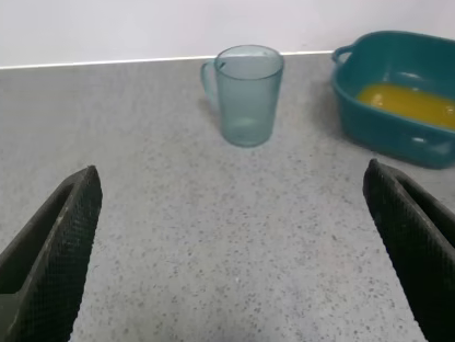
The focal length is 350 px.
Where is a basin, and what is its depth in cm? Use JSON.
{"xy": [432, 73], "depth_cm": 51.1}
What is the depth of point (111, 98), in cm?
58.3
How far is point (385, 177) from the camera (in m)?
0.110
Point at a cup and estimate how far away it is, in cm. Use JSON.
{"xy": [248, 94], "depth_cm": 41.5}
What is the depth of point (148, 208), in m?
0.422
